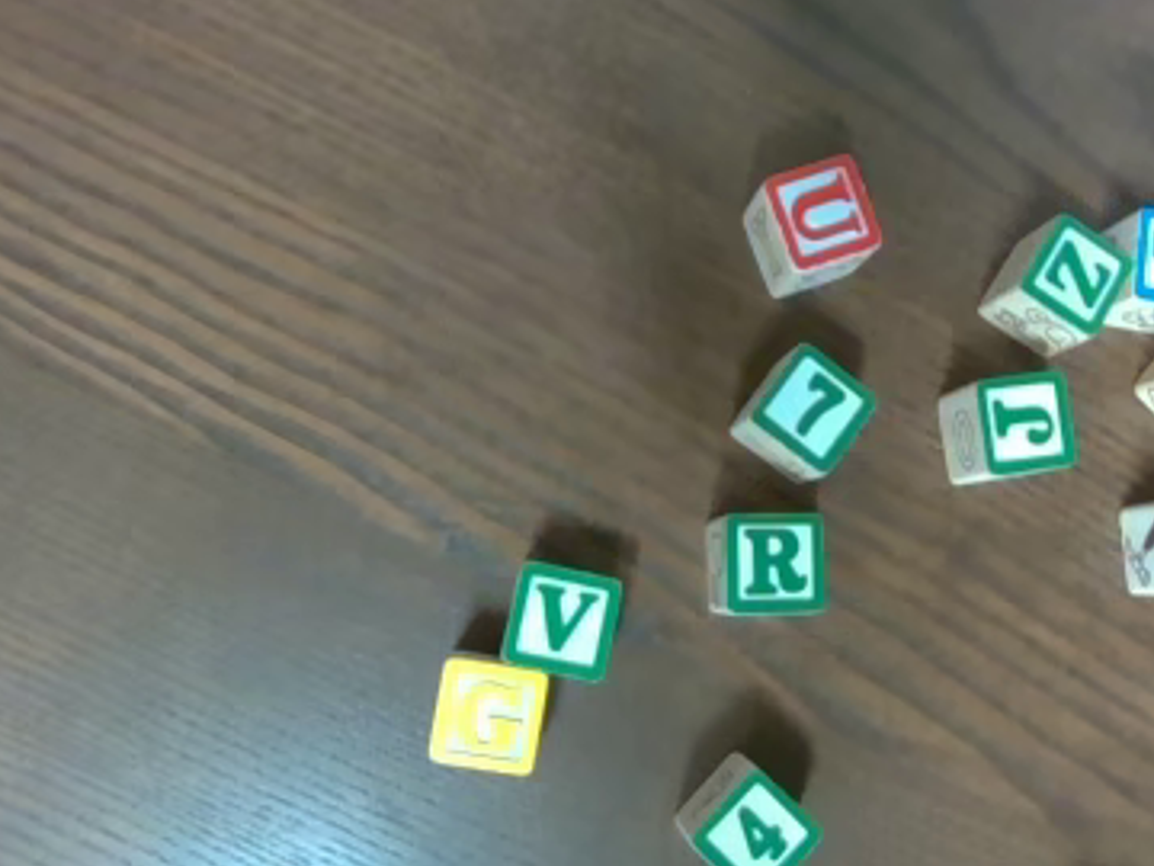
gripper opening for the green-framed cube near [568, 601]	3.0 cm.
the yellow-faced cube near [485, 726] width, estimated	3.0 cm.
